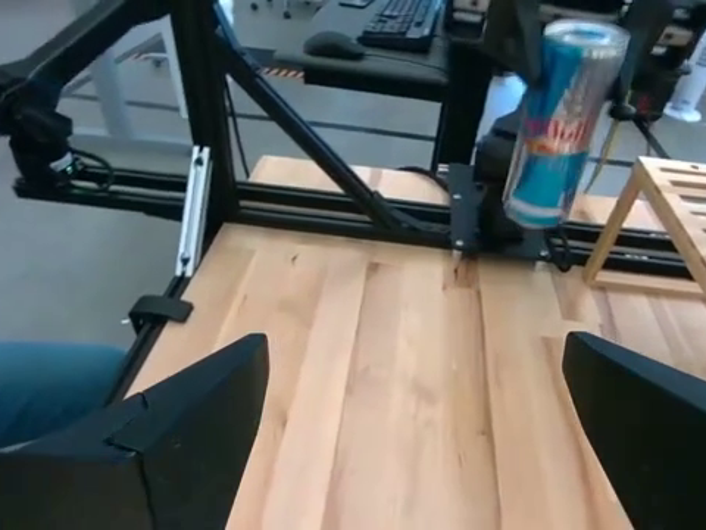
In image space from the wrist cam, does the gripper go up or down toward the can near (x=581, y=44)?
It has to go up to point at the can near (x=581, y=44).

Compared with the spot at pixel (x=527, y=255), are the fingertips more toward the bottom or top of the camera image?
The fingertips are closer to the bottom edge than the spot at pixel (x=527, y=255).

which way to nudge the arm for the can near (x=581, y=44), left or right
Right, I think.

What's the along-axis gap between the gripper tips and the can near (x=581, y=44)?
Close to 225 millimetres.

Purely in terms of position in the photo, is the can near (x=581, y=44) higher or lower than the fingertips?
In the photo, the can near (x=581, y=44) appears higher than the fingertips.

